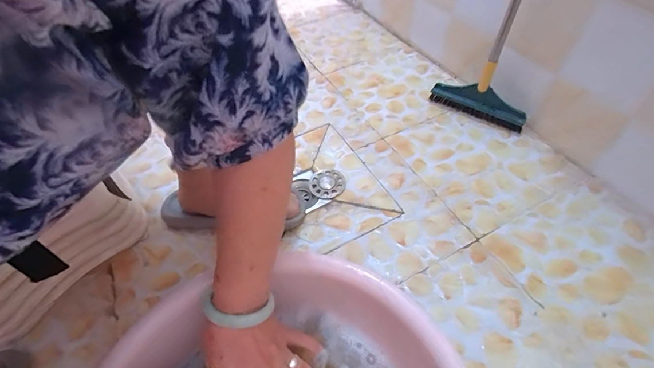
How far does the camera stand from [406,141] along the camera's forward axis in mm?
757

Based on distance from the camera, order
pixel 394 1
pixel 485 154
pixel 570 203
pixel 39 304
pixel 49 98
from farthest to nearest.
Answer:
pixel 394 1
pixel 485 154
pixel 570 203
pixel 39 304
pixel 49 98

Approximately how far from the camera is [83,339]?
51.2 centimetres

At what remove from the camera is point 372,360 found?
42.7cm

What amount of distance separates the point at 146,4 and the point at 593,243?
71.8 cm

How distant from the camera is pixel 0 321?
485 millimetres

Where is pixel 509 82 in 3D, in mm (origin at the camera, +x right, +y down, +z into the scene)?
(424, -234, 758)

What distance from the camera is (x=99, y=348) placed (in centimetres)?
50.4

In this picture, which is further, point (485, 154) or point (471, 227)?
point (485, 154)

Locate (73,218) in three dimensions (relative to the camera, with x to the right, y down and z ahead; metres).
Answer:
(-0.401, 0.055, 0.518)

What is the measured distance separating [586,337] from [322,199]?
18.72 inches

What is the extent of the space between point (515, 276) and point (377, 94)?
0.538 m

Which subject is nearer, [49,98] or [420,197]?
[49,98]

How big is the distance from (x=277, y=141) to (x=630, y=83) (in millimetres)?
766

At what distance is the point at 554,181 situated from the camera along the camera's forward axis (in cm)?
66.8

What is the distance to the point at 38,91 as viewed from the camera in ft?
0.512

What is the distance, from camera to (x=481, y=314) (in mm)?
508

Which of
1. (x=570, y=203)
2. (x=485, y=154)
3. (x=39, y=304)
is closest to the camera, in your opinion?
(x=39, y=304)

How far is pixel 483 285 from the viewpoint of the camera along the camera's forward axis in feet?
1.766

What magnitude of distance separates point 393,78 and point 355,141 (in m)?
0.264

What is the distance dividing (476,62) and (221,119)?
745 millimetres

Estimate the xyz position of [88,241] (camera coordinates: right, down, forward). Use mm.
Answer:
(-390, 93, 536)

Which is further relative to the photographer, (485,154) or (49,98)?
(485,154)
